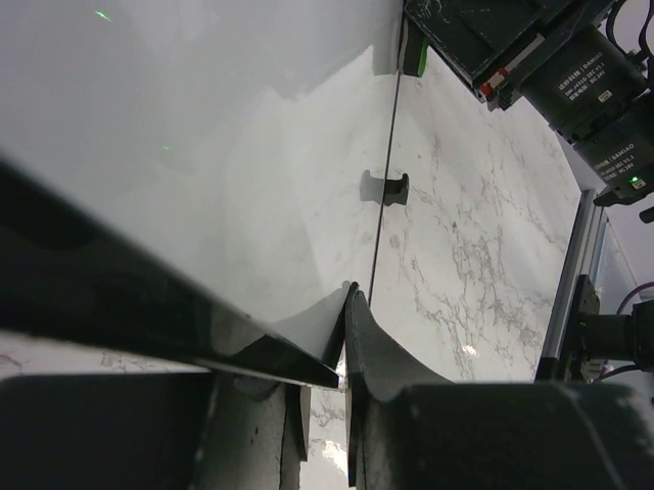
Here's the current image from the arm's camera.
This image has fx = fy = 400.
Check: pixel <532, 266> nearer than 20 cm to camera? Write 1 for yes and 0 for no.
0

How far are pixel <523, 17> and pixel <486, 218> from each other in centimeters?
around 23.5 cm

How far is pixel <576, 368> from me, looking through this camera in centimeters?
around 54.4 cm

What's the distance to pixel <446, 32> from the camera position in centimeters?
around 28.2 cm

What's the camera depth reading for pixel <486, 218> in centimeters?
around 45.6 cm

